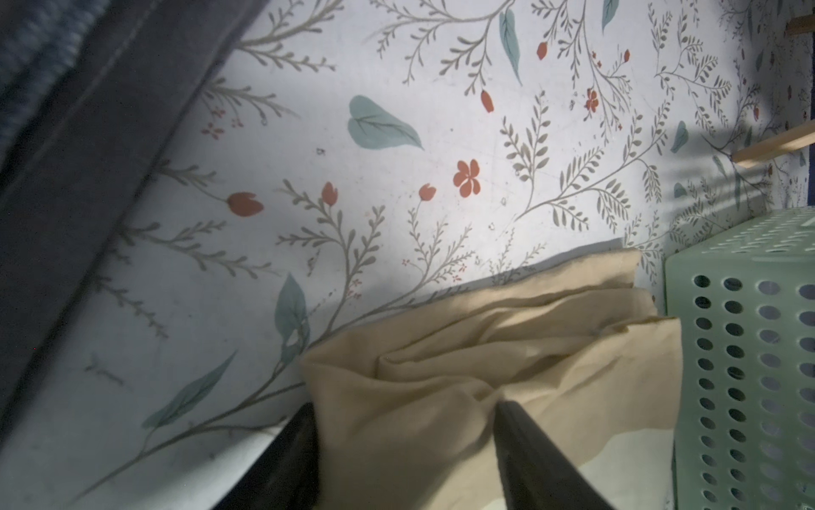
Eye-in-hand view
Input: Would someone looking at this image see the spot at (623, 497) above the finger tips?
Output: no
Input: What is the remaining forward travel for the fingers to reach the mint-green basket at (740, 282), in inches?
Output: 4
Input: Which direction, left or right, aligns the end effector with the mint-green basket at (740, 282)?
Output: right
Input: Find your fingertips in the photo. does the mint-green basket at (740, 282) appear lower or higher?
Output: higher
